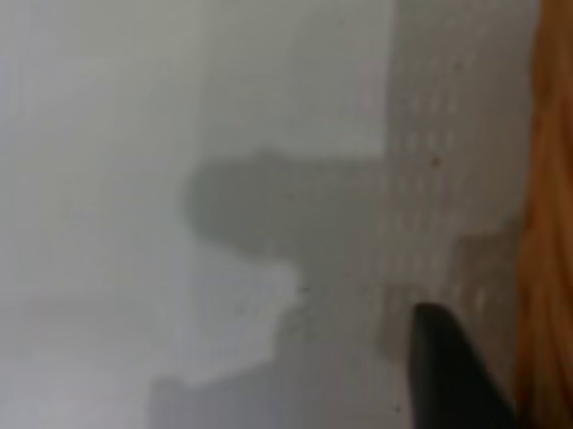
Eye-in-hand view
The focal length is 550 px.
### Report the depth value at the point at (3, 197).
Looks like 17.9 centimeters.

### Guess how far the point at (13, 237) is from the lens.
About 18.0 centimeters.

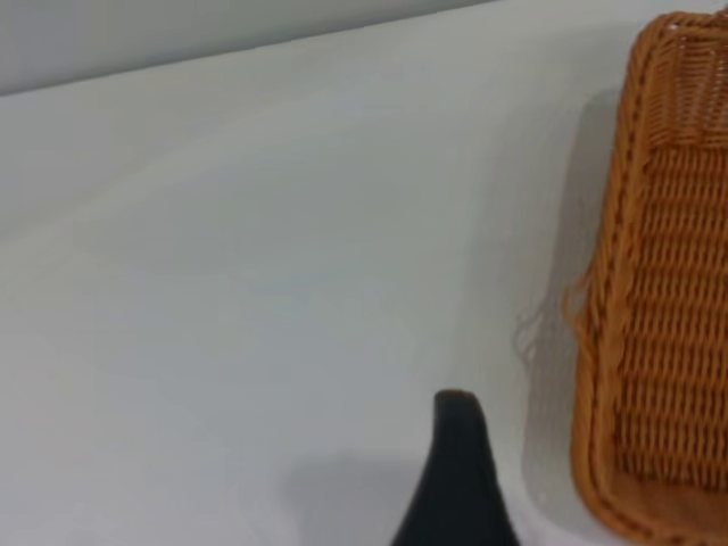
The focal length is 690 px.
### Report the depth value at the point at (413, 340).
Looks like 45.7 centimeters.

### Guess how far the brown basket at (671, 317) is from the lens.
About 40.7 centimeters.

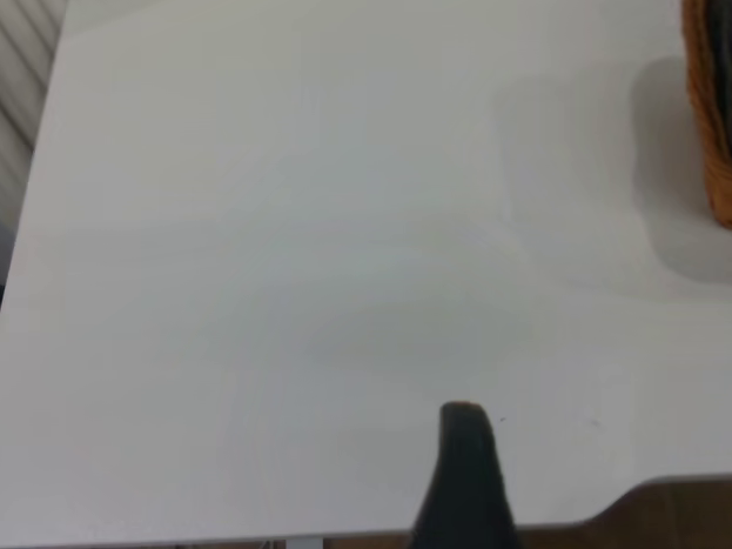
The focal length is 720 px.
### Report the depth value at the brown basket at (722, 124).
Looks like 47.1 centimeters.

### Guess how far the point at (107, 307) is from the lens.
About 53.9 centimeters.

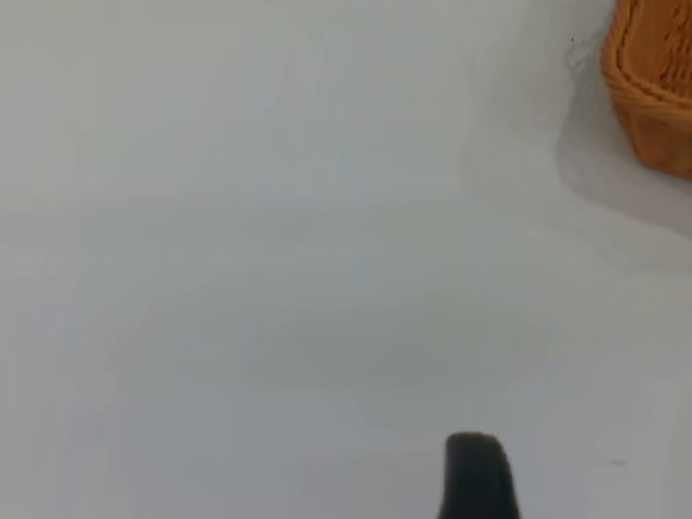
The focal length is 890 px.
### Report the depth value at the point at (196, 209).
Looks like 56.3 centimeters.

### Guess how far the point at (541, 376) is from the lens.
About 49.4 centimeters.

